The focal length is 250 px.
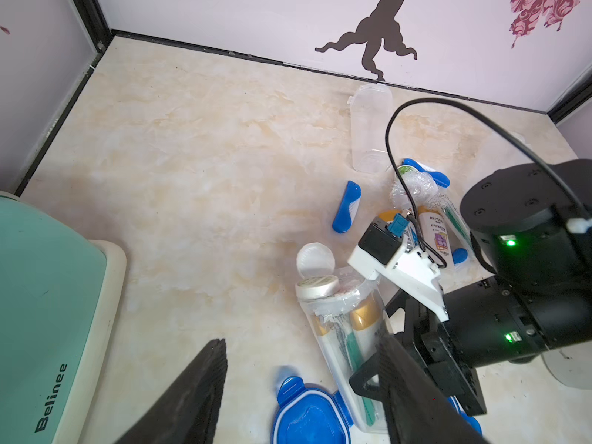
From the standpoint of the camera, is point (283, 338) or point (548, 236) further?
point (283, 338)

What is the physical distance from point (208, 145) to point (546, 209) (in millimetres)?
420

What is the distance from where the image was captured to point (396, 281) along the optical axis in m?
0.216

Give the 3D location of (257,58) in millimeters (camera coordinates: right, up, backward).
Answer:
(-88, 357, -567)

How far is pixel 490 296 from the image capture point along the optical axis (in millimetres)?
198

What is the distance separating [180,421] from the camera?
6.5cm

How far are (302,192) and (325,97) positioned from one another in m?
0.244

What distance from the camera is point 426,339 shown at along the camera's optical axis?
0.192 metres

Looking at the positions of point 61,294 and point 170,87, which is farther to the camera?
point 170,87

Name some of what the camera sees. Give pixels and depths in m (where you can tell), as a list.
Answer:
- clear jar (338, 346)
- round white tub (318, 287): 0.237 m
- blue folding toothbrush (347, 207): 0.407 m

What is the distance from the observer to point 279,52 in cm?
56.7

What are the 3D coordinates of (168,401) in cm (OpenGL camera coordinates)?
(-3.3, -4.3, -6.6)

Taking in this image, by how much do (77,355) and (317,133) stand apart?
1.453ft

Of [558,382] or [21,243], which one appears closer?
[21,243]

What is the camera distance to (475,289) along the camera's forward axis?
21.1 cm

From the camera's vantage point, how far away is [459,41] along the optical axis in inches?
22.32

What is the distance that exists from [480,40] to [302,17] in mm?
428

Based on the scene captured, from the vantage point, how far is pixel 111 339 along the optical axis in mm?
283
